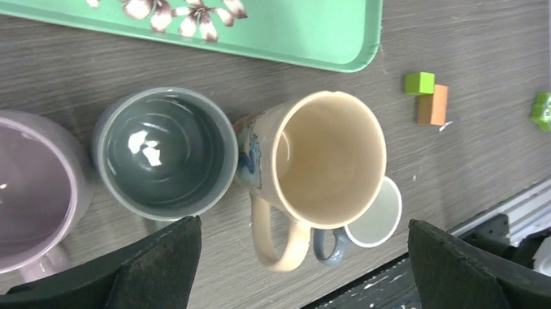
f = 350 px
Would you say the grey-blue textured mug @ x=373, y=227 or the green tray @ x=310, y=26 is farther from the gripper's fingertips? green tray
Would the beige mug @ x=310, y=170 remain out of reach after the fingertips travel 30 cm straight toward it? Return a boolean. False
